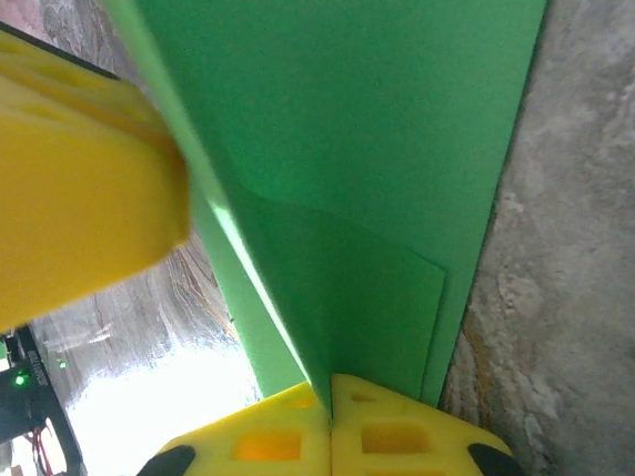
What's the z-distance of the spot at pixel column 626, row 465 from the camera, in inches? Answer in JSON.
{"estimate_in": 2.2}
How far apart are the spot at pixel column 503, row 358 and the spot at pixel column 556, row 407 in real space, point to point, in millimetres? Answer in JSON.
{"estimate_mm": 10}
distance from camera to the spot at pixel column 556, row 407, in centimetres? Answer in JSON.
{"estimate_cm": 6.2}
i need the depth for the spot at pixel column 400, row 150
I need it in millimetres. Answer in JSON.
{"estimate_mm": 72}
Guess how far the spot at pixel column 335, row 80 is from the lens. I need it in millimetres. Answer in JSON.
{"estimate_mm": 75}
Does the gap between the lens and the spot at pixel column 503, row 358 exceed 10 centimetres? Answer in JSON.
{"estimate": false}
